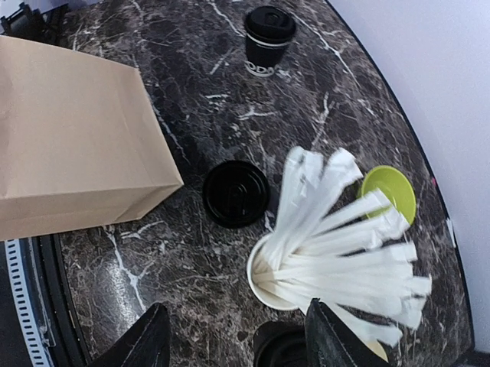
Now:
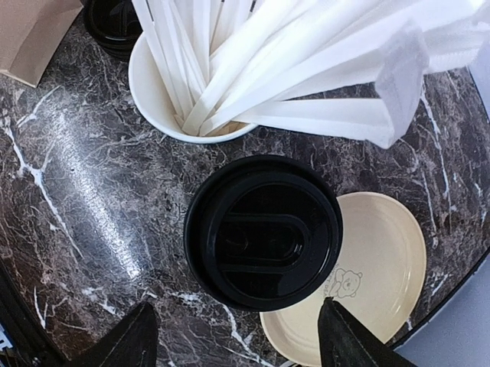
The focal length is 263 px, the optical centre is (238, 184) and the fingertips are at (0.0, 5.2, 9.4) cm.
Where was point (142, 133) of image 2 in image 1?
[221, 275]
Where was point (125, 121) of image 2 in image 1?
[210, 264]
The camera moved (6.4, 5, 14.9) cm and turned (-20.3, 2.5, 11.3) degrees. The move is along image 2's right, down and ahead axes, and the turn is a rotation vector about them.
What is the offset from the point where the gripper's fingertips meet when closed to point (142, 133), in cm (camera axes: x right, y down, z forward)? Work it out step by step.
In image 1: (221, 275)
Lens distortion: too large to triangulate
Depth by eye ~ 23.5 cm
Right of the camera ~ -9.0 cm
Down from the camera ~ -4.8 cm
From the fingertips = (right, down, depth) - fingertips = (-9.0, -4.8, 23.5) - (0.0, 5.2, 9.4) = (-9.0, -10.0, 14.1) cm
Between the fingers? no
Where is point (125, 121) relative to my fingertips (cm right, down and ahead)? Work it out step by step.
In image 1: (210, 264)
Lens distortion: too large to triangulate
Depth by eye ~ 23.3 cm
Right of the camera ~ -10.9 cm
Down from the camera ~ -6.0 cm
From the fingertips = (right, down, depth) - fingertips = (-10.9, -6.0, 23.3) - (0.0, 5.2, 9.4) = (-10.9, -11.2, 13.9) cm
Between the fingers? no
